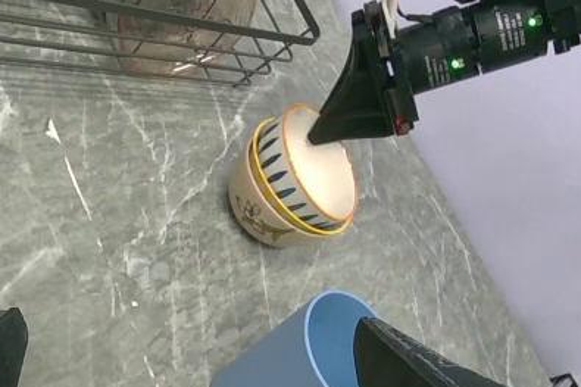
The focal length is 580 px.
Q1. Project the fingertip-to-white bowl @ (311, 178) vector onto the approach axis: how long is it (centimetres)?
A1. 28.9 centimeters

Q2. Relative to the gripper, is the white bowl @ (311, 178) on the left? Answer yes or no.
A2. no

